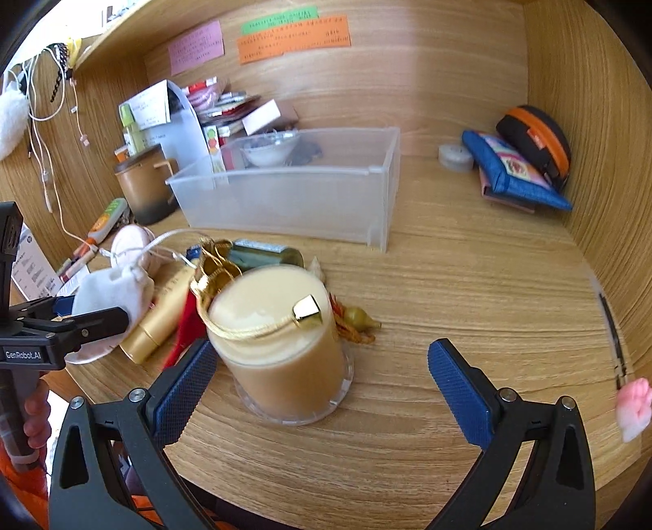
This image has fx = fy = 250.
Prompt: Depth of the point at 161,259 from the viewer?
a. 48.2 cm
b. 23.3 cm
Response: b.

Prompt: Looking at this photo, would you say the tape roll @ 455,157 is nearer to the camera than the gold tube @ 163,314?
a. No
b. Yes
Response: a.

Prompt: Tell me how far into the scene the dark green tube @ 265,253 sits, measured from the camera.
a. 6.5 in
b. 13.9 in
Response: a.

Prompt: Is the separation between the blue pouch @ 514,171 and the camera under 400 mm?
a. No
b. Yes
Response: b.

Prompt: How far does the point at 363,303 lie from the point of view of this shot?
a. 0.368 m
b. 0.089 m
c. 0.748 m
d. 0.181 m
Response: d.

